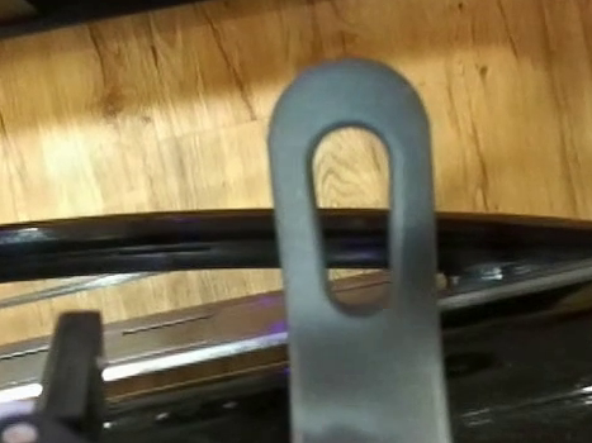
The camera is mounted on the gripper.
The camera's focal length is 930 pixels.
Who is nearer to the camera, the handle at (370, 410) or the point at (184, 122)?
handle at (370, 410)
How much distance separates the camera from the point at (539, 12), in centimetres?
119.9
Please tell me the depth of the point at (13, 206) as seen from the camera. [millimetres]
1170
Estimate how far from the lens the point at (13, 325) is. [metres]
1.114
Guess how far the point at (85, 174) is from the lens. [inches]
46.2
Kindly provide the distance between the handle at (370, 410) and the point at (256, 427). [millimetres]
100
